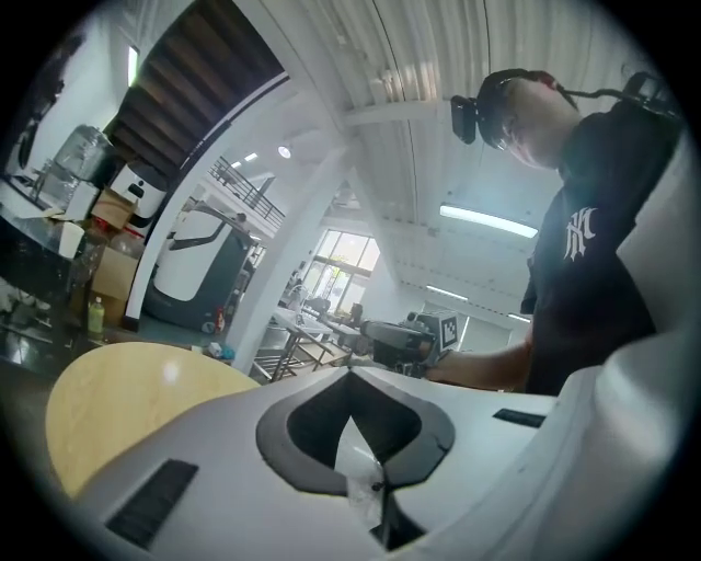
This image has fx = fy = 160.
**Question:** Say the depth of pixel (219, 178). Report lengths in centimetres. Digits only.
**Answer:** 436.4

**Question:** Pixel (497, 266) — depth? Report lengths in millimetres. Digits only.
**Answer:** 2635

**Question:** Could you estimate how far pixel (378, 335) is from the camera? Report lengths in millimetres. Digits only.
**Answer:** 253

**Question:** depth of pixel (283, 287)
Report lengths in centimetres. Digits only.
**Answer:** 142.2

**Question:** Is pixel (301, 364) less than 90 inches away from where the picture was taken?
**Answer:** Yes

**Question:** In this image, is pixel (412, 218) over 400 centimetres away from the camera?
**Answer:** No

